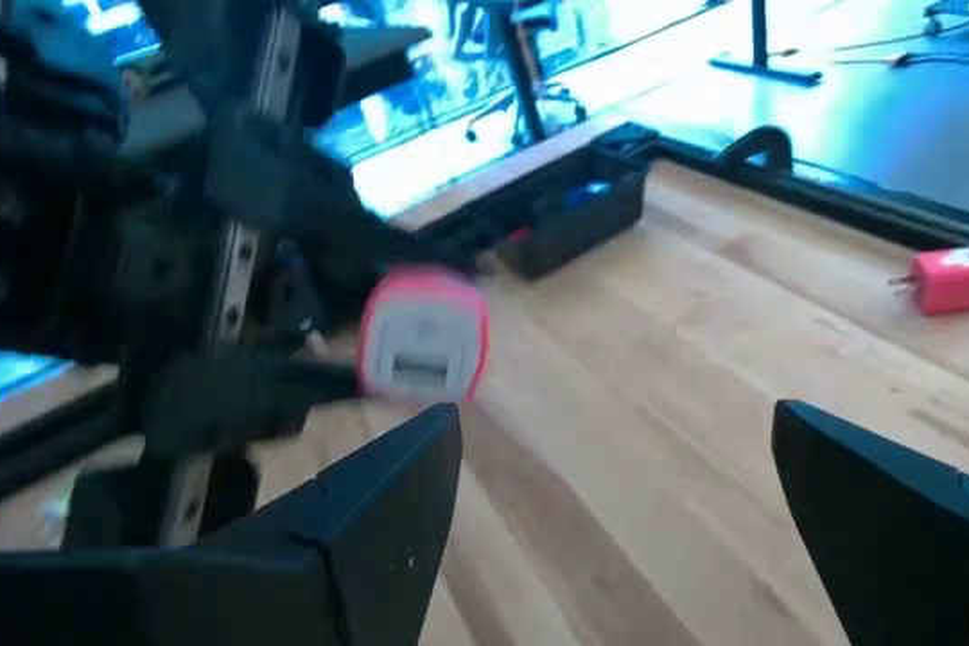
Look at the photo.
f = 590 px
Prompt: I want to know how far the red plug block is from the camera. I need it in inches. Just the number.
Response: 14.6

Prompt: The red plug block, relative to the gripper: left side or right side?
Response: right

